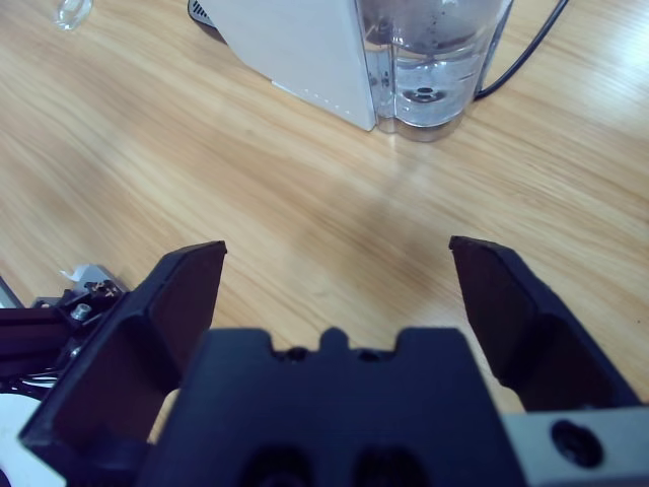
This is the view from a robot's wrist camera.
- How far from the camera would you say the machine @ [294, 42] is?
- around 221 mm
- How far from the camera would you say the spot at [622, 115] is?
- around 236 mm
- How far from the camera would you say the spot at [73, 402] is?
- around 54 mm
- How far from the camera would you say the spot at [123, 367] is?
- around 69 mm
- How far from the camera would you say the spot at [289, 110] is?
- around 308 mm
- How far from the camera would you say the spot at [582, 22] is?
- around 251 mm
